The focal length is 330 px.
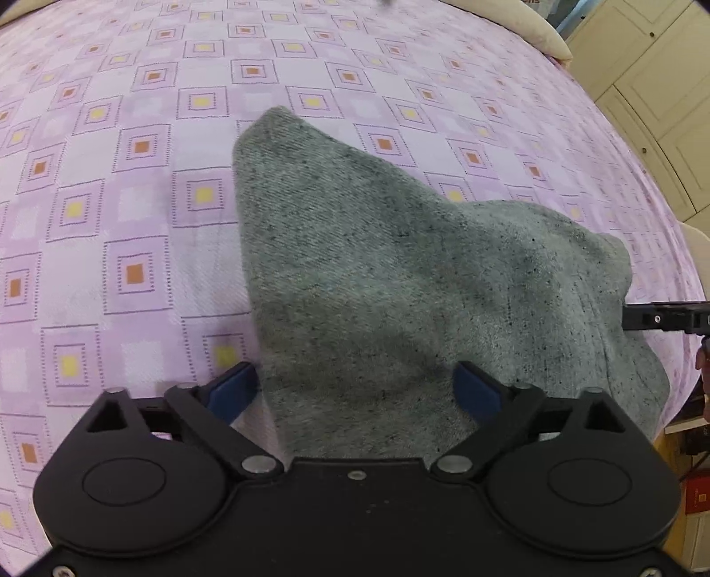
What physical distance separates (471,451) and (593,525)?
34 millimetres

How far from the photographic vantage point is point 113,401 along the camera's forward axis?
0.078 m

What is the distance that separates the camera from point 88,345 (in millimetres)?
115

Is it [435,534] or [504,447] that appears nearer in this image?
[435,534]

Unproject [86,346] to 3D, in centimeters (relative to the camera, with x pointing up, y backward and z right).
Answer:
(-1.7, -11.5, -11.9)

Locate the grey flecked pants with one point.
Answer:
(400, 275)

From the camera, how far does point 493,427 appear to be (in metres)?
0.077

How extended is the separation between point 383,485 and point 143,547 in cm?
4.6

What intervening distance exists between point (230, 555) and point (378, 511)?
0.027m

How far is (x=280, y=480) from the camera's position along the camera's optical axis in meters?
0.060

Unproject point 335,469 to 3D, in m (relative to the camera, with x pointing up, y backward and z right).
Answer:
(-0.033, -0.064, -0.004)

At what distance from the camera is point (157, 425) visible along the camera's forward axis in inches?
3.40

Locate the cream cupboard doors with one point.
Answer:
(656, 89)

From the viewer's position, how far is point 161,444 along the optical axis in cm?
6.4

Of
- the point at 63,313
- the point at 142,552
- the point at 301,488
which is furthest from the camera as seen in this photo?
the point at 63,313

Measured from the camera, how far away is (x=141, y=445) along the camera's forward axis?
0.204 ft

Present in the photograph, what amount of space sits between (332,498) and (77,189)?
19.4cm

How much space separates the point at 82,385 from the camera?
11.0cm

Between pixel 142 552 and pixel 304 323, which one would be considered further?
pixel 304 323
